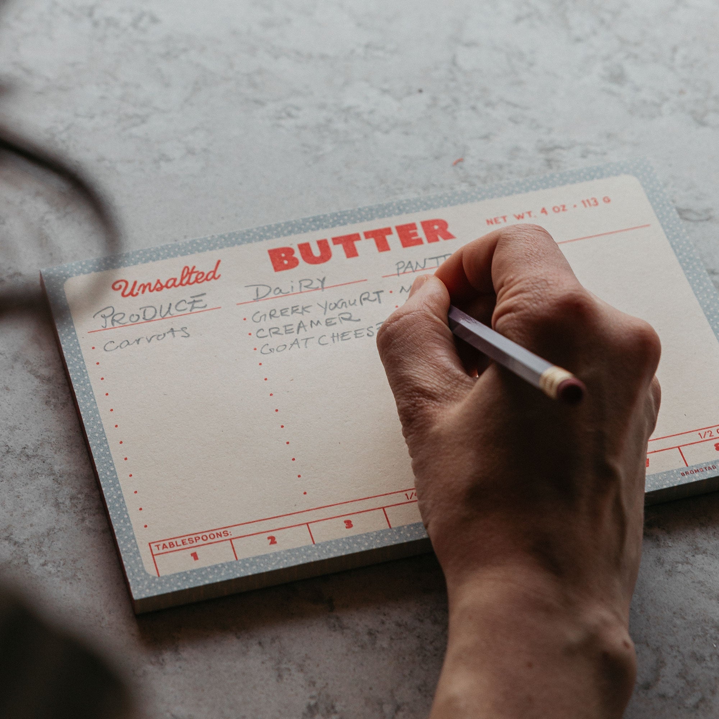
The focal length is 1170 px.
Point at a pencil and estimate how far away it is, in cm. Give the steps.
Location: (517, 358)
Edge pixels: (448, 316), (581, 398)
Span in the image = √((581 − 448)² + (398 − 316)²) = 156 px
Physical span ≈ 6.3 cm
Depth = focal length × physical span / span in the image = 1170 × 6.3 / 156 = 47.2 cm
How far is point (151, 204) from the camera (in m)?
0.671
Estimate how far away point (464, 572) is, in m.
0.490
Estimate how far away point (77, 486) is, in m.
0.577
